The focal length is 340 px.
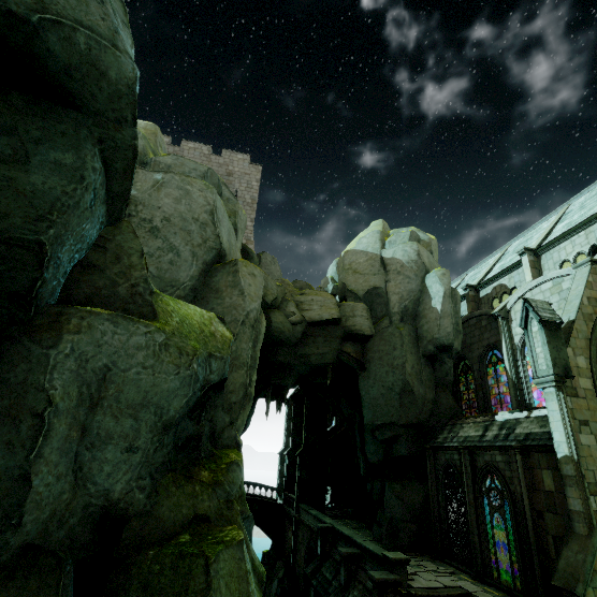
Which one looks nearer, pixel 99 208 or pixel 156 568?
pixel 156 568

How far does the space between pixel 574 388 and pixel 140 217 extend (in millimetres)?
16470

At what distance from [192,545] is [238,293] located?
6876 millimetres

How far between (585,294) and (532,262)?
9861 millimetres

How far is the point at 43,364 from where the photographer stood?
409 cm

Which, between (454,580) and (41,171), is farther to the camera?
(454,580)

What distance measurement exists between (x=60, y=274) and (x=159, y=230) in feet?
19.8

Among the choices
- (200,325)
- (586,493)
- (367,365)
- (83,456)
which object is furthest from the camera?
(367,365)

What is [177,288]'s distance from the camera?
404 inches

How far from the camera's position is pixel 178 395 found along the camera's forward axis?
5.52 meters

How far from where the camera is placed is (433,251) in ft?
86.3

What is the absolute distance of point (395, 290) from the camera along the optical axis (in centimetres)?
2401

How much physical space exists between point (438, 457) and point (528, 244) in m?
19.1

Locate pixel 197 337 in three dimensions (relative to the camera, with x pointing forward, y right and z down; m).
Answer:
(6.42, -1.90, 0.74)

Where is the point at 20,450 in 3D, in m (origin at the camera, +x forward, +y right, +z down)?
(3.75, -3.06, 1.68)

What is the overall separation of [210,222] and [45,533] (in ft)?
29.7

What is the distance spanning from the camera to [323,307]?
2270cm

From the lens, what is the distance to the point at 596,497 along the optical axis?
11.3 metres

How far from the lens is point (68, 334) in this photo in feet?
14.5

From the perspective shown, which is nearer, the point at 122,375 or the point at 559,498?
the point at 122,375

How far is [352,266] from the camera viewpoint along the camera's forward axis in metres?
27.5

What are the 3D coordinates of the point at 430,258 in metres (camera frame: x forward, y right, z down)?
(25.41, 9.71, -2.94)

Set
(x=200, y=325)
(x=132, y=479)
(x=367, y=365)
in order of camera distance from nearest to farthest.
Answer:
(x=132, y=479)
(x=200, y=325)
(x=367, y=365)
